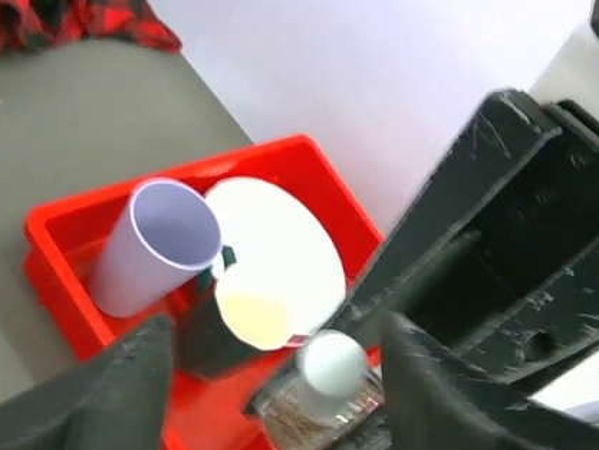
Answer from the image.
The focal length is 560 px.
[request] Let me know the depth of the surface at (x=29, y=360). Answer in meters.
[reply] The surface at (x=29, y=360) is at a depth of 0.46 meters.
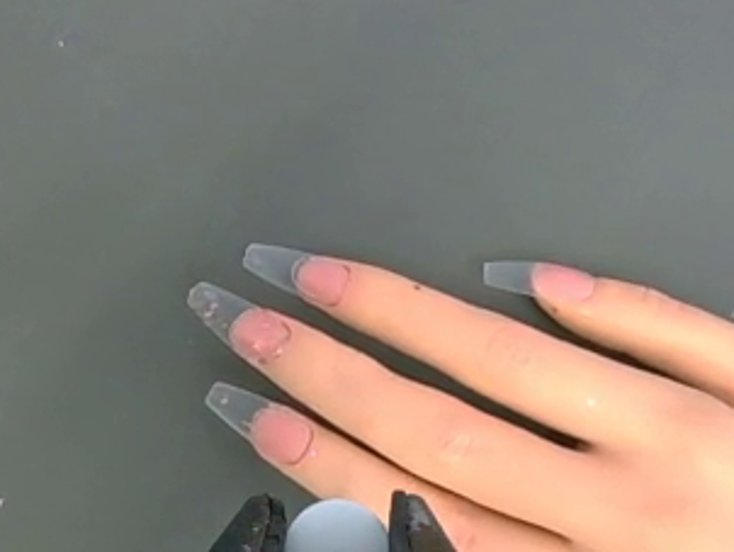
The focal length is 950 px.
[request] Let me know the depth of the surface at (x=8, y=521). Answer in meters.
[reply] The surface at (x=8, y=521) is at a depth of 0.18 meters.
